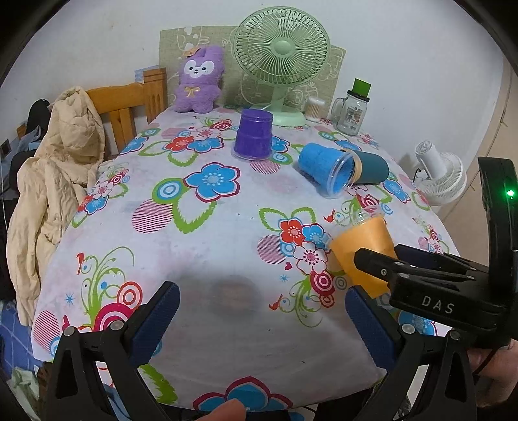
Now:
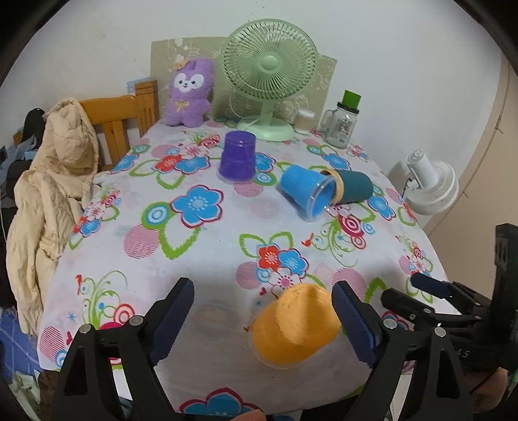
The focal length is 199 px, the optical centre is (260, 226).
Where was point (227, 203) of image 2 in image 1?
[244, 179]
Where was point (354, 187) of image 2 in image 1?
[371, 168]
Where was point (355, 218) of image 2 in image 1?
[373, 198]
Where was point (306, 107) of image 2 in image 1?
[315, 96]
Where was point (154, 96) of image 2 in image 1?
[163, 83]
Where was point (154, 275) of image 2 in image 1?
[166, 250]
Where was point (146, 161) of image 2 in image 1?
[156, 142]
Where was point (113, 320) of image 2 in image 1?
[117, 300]
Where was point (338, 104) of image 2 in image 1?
[349, 91]
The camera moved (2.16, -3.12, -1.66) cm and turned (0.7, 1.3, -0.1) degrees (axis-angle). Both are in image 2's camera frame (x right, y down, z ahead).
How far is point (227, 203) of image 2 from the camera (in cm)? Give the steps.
Match in image 1: (244, 179)
Lens distortion: small
Corrected for the turn = (244, 179) rotated by (-0.7, -1.3, 0.1) degrees = (240, 181)
Shift in y = 181 - 203 = -22 px
Pixels from centre = 181 - 226 = -45 px
Depth = (focal length × move down - pixels from centre × move ahead) / shift = (199 × (-3.12) - (-45) × (-1.66)) / (-22) = (-620.88 - 74.7) / (-22) = -695.58 / (-22) = 31.6 cm
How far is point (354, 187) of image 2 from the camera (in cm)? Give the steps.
Match in image 1: (371, 168)
Lens distortion: too large to triangulate
Depth by eye ≈ 33.0 cm
